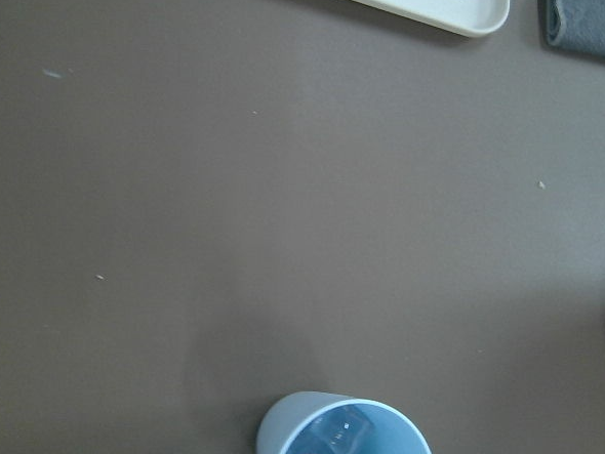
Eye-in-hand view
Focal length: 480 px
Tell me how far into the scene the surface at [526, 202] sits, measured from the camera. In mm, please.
346mm
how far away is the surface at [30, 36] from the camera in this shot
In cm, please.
27.3cm
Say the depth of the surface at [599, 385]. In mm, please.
338mm
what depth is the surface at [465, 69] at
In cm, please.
34.9cm
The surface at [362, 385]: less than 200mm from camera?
No
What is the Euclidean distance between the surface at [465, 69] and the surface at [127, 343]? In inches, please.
11.5in
